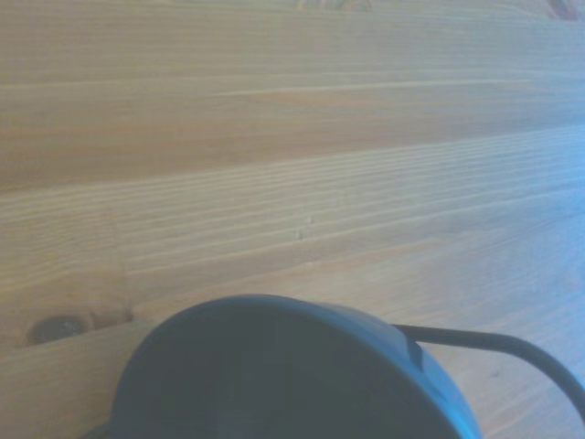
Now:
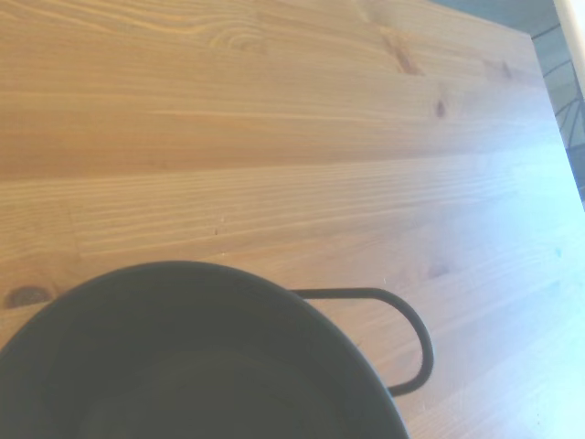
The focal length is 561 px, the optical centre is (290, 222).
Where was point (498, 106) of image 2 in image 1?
out of view
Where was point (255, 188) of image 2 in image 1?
[352, 178]
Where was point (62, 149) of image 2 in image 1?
[104, 145]
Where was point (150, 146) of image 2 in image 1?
[214, 134]
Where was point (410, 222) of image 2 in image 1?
[571, 209]
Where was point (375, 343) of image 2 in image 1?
[522, 371]
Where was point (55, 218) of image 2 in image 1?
[94, 230]
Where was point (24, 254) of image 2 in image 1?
[56, 276]
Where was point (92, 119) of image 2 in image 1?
[141, 106]
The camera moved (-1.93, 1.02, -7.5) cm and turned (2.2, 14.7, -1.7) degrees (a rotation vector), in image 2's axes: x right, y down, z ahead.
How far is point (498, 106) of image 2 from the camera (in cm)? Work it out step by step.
In image 1: out of view, so can't triangulate
Depth by eye ~ 64.0 cm
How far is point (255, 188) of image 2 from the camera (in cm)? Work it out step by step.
In image 1: (352, 178)
Lens distortion: small
Without the rotation = (352, 178) rotated by (-2.2, -14.7, 1.7) degrees = (208, 199)
Shift in x = 208 - 255 = -47 px
Pixels from centre = 208 - 290 = -82 px
Depth = (focal length * move right - pixels from centre * move ahead) / shift = (561 * (-1.93) - (-82) * (-7.5)) / (-47) = (-1082.73 - 615) / (-47) = -1697.73 / (-47) = 36.1 cm
